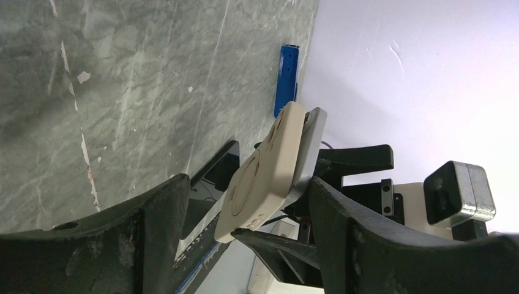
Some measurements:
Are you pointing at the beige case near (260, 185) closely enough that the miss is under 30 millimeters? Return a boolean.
true
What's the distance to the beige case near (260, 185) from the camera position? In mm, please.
164
